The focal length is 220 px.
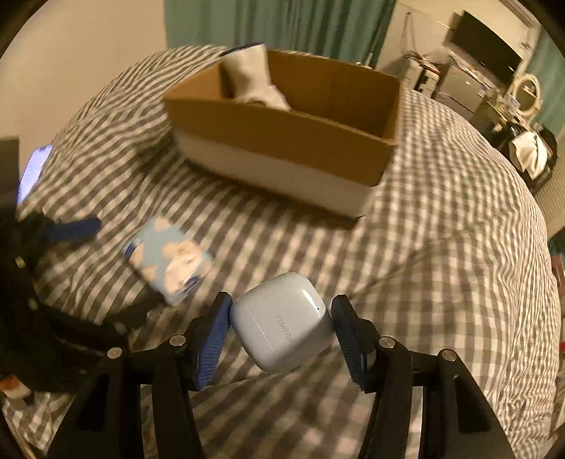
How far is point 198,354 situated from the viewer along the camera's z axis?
0.067m

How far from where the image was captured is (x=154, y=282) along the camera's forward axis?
0.160 metres

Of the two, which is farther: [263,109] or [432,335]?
[263,109]

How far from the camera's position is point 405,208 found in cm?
23.1

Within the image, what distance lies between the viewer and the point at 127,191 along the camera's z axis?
21.8cm

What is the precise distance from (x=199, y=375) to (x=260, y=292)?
55 mm

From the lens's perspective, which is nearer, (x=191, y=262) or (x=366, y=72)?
(x=191, y=262)

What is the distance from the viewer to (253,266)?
19.7 cm

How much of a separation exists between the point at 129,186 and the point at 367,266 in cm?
28.3

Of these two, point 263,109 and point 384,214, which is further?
point 384,214

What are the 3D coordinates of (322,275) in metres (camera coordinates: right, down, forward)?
(0.037, 0.042, 0.197)

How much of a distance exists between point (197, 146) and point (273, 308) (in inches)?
8.19

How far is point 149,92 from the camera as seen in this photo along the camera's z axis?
272 mm

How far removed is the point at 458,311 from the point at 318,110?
1.072ft

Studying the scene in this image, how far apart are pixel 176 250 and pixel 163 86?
315 millimetres

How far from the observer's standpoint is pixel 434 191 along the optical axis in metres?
0.240

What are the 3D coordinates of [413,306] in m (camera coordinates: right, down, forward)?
(0.094, 0.054, 0.132)

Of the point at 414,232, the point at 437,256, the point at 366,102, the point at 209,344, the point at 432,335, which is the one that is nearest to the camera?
the point at 209,344

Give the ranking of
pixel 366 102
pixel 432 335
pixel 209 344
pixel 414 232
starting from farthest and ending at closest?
pixel 366 102 → pixel 414 232 → pixel 432 335 → pixel 209 344

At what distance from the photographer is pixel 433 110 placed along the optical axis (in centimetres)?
37.5

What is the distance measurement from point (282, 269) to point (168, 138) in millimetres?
244

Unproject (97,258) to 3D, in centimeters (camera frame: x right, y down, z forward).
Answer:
(-19.7, 2.9, 17.3)

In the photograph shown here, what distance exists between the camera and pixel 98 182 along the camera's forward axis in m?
0.188
